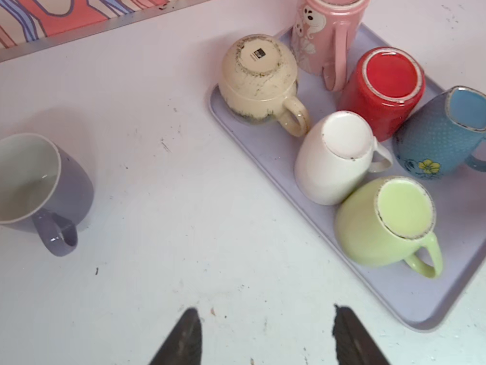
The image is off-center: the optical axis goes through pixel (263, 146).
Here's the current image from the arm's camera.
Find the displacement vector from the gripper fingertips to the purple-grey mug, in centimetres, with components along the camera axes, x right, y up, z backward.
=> (-27.9, 1.0, -28.3)
